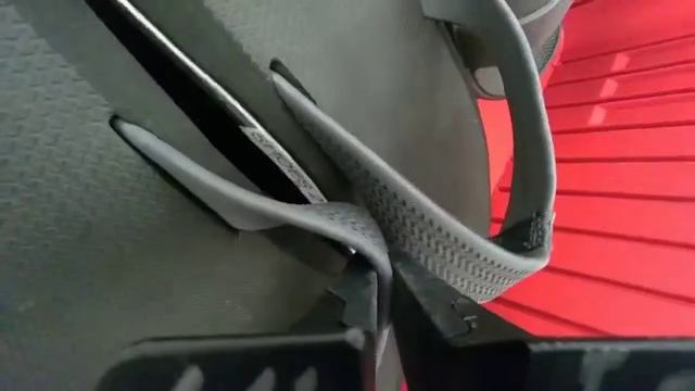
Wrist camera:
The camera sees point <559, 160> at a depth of 0.274 m.
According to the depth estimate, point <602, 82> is 0.290 m from the camera.
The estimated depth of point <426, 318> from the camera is 0.067 m.
